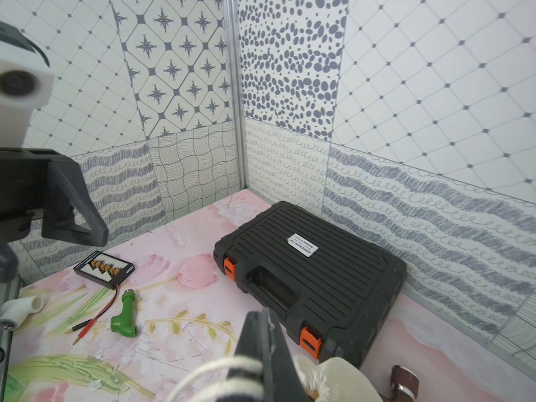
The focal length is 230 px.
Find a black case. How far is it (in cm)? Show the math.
Position in the image: (330, 294)
Edge pixels: (222, 238), (383, 321)
Size in the image = √((383 - 222)² + (321 - 238)²) = 181 px
Physical size ≈ 37.0 cm
Depth = focal length × physical size / size in the image = 230 × 37.0 / 181 = 47.0 cm
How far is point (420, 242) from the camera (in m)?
0.491
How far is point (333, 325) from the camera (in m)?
0.387
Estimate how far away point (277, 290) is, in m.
0.494
